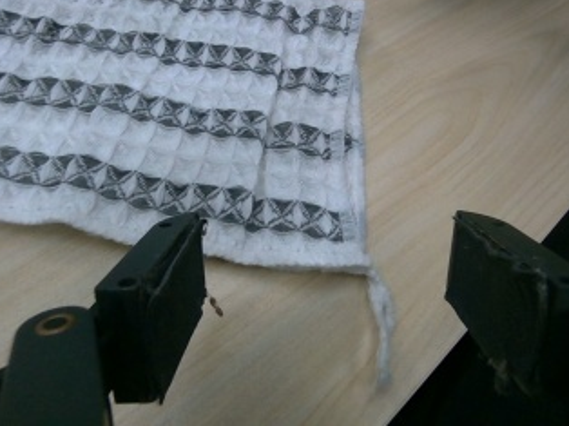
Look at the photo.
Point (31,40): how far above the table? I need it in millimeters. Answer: 0mm.
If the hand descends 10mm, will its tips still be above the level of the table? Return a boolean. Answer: True.
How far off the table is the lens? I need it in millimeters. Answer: 124mm.
